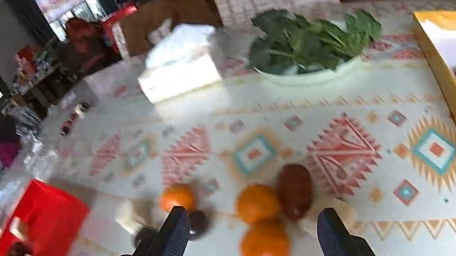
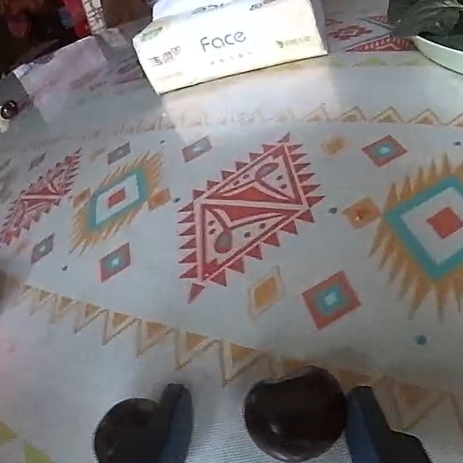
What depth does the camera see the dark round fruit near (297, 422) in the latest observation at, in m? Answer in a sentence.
The range from the camera to the dark round fruit near (297, 422) in the latest observation is 0.111 meters.
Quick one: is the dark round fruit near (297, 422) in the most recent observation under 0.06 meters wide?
Yes.
